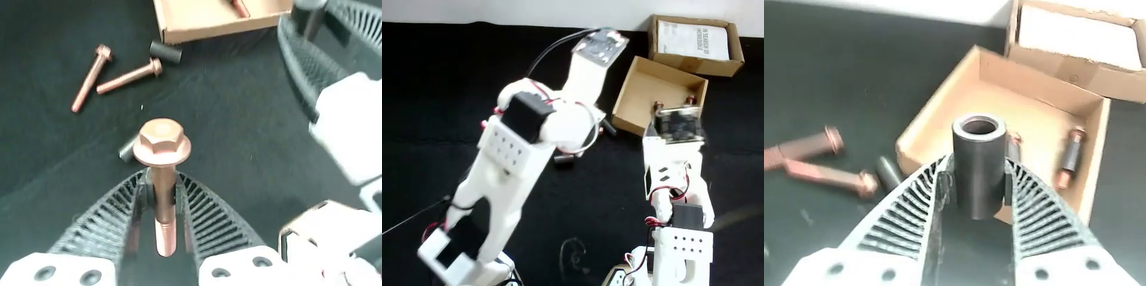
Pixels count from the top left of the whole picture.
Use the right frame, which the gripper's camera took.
the black sleeve at (979,152) real width: 2cm
the open cardboard box at (1093,149) distance from viewpoint: 29cm
the black sleeve at (979,152) len: 4cm
camera range to the black sleeve at (979,152): 11cm
